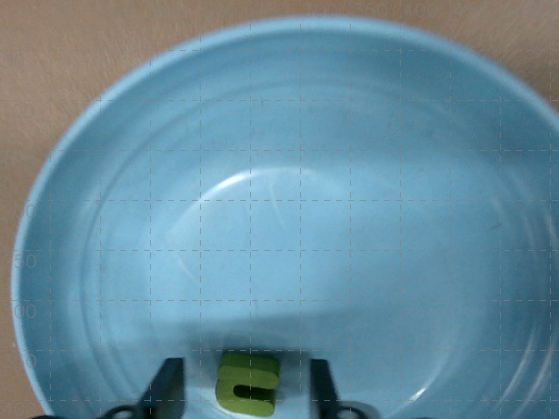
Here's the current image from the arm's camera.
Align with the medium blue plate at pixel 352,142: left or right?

Right.

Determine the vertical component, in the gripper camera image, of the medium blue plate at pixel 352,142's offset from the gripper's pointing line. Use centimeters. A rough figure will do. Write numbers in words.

Ten centimetres up.

